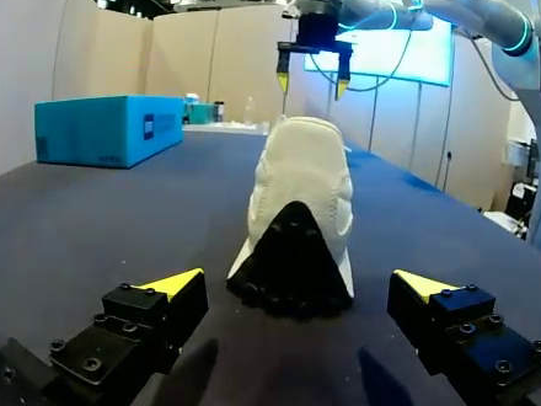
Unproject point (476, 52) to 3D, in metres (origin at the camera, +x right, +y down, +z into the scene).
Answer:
(2.045, -1.478, 1.660)

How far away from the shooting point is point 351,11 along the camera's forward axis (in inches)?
17.01

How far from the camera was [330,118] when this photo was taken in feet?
7.21

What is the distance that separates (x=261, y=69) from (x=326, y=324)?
243.5cm

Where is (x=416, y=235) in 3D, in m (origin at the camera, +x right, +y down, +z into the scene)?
(0.175, 0.044, 0.280)

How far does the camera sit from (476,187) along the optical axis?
2.15 m

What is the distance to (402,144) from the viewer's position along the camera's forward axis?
7.017 ft

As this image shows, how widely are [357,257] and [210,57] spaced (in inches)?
101.90

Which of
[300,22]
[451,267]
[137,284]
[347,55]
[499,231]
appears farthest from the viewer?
[347,55]

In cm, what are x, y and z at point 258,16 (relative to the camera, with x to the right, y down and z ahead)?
(-16.2, -176.1, 202.4)

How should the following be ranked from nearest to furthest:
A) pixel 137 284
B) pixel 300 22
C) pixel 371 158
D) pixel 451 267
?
1. pixel 137 284
2. pixel 451 267
3. pixel 300 22
4. pixel 371 158

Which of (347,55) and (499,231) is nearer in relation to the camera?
(499,231)

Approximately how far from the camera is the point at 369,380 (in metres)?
0.11

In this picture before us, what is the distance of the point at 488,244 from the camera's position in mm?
247

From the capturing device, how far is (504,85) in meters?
1.69

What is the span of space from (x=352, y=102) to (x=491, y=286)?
87.88 inches

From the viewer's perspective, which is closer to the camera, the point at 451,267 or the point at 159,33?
the point at 451,267

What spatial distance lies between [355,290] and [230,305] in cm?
9.6

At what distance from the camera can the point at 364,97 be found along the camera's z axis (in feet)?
6.80

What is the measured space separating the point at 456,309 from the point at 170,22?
10.192 ft

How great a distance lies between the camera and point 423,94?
1.96 m

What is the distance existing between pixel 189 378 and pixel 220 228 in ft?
0.59
